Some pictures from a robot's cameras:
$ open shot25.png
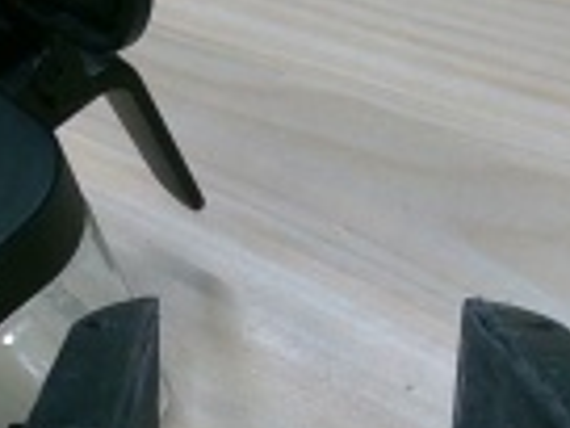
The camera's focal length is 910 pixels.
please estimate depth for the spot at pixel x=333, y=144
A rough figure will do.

254 millimetres

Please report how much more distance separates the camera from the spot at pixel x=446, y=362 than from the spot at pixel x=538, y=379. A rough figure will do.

121 millimetres

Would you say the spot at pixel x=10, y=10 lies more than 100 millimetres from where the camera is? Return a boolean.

True

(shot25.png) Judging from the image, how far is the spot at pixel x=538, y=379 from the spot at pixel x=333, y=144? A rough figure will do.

173 millimetres

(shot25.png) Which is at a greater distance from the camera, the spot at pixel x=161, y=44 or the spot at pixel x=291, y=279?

The spot at pixel x=161, y=44

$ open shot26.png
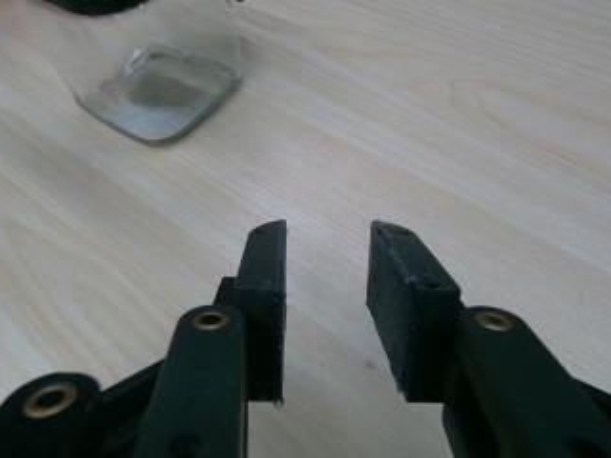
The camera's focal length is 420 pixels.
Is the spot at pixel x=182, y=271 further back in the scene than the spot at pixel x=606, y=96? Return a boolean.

False

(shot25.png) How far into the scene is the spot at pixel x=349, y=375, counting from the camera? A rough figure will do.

206 millimetres

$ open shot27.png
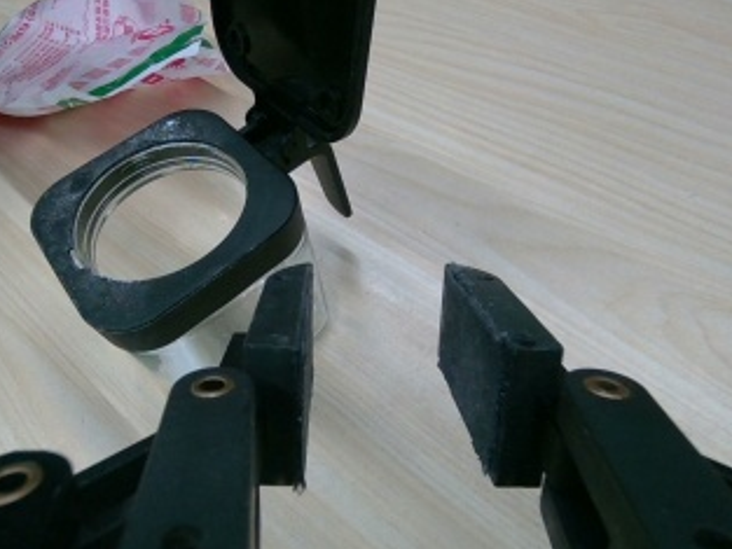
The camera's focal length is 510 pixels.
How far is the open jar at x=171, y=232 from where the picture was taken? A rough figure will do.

255 millimetres

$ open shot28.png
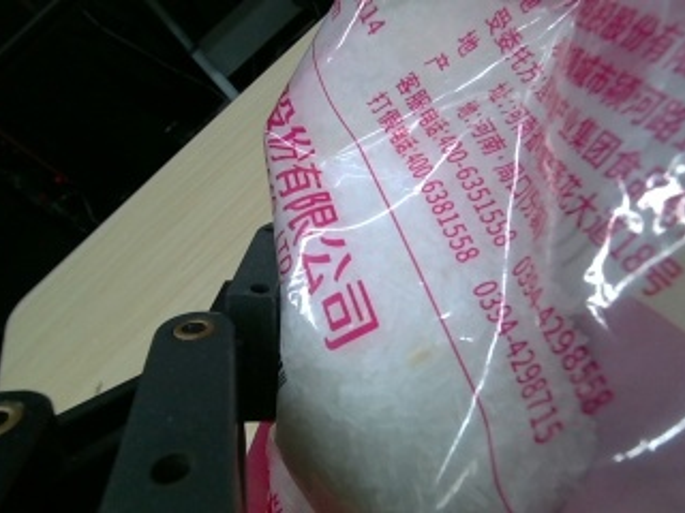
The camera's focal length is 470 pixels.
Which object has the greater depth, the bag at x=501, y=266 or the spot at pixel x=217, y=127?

The spot at pixel x=217, y=127

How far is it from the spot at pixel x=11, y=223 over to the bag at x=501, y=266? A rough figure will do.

1573 millimetres

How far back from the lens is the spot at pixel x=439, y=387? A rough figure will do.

64 millimetres

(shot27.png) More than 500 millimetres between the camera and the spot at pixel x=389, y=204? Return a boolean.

False

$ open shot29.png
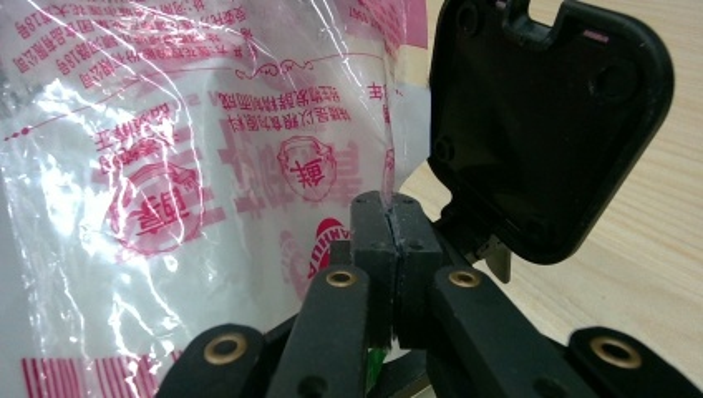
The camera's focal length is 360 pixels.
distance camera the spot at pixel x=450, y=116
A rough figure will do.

135 millimetres

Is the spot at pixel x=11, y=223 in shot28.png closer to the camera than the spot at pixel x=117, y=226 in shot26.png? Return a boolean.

False

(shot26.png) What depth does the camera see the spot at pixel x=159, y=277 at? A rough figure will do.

162 millimetres

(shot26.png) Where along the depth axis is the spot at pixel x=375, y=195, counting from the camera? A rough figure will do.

181 millimetres

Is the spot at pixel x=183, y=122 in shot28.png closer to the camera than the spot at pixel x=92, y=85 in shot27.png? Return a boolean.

False

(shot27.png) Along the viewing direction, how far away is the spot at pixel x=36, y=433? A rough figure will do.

202 millimetres

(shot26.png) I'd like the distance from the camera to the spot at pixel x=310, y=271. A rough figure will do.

162 millimetres

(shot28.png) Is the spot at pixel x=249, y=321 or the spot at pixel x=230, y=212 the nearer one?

The spot at pixel x=249, y=321

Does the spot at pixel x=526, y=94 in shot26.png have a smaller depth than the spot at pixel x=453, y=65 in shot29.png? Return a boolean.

False

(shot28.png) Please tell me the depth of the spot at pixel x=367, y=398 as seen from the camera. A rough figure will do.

67 millimetres

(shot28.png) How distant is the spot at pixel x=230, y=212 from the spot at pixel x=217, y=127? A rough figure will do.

146 millimetres

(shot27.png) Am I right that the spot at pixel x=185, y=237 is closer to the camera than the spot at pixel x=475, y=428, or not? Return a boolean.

False

